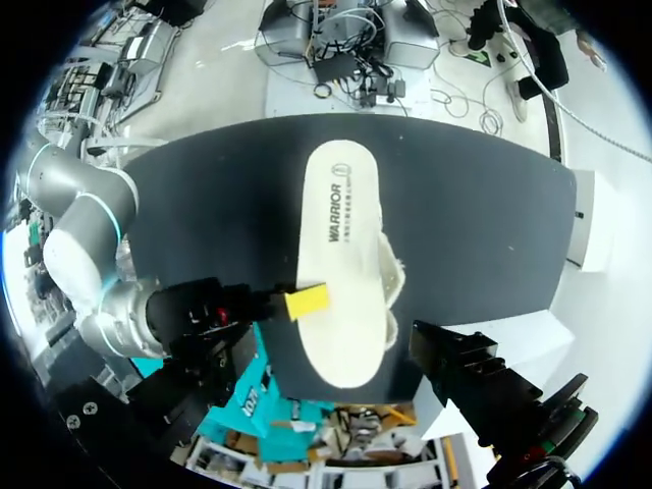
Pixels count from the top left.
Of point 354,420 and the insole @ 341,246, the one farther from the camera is point 354,420.
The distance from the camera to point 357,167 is 7.1 inches.
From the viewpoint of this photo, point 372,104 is 30.6 inches away.
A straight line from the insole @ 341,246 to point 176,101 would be 63.1 inches long.
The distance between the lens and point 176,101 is 34.9 inches.
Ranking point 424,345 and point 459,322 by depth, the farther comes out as point 459,322.
